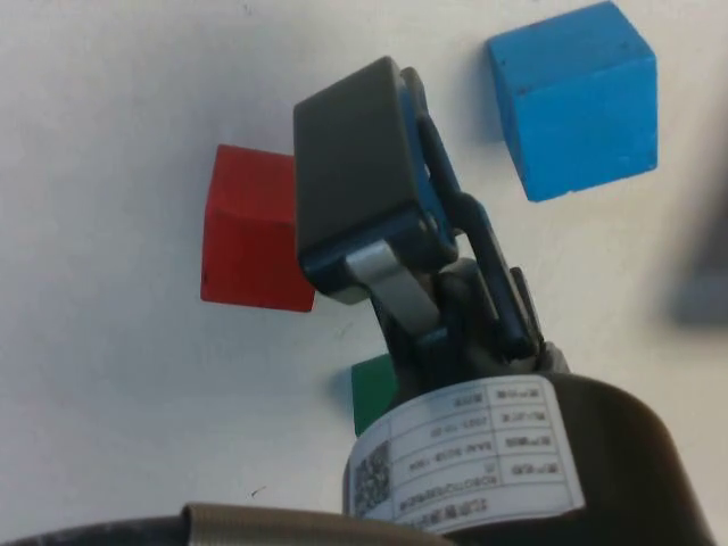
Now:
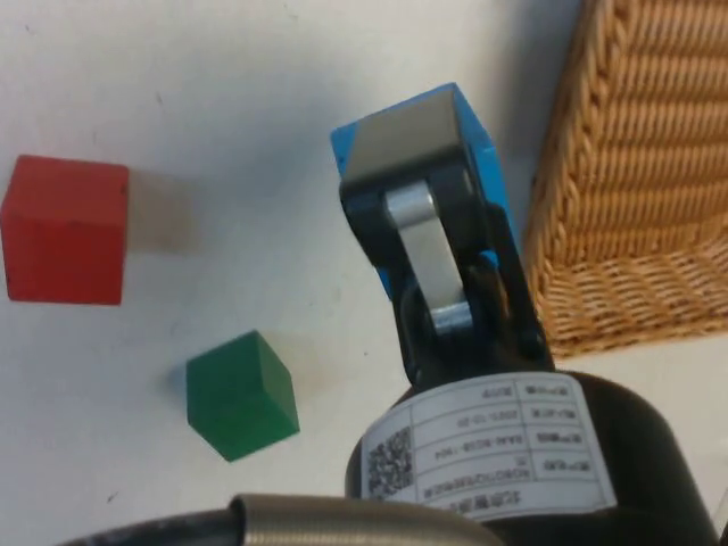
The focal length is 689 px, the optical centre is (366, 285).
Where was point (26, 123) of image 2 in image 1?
[227, 110]
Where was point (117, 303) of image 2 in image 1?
[307, 308]
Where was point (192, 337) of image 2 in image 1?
[362, 340]
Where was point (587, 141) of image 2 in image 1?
out of view
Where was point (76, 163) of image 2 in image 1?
[273, 155]
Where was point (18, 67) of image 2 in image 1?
[226, 49]
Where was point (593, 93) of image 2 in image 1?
out of view
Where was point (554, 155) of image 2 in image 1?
out of view
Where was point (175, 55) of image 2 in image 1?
[393, 38]
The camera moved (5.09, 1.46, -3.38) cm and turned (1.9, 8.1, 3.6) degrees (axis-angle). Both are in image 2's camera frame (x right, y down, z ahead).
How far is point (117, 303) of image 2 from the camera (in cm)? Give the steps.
In image 1: (307, 308)
Lens distortion: small
With the camera's turn undone = (307, 308) rotated by (-1.9, -8.1, -3.6) degrees = (209, 339)
Shift in x = 209 - 117 = 92 px
Pixels from centre = 209 - 366 = -157 px
Depth = (focal length * move right - pixels from centre * move ahead) / shift = (689 * 5.09 - (-157) * (-3.38)) / 92 = (3507.01 - 530.66) / 92 = 2976.35 / 92 = 32.4 cm
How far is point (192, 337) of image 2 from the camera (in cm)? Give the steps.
In image 1: (362, 340)
Lens distortion: small
With the camera's turn undone = (362, 340) rotated by (-1.9, -8.1, -3.6) degrees = (268, 367)
Shift in x = 268 - 192 = 76 px
Pixels from centre = 268 - 366 = -98 px
Depth = (focal length * move right - pixels from centre * move ahead) / shift = (689 * 5.09 - (-98) * (-3.38)) / 76 = (3507.01 - 331.24) / 76 = 3175.77 / 76 = 41.8 cm
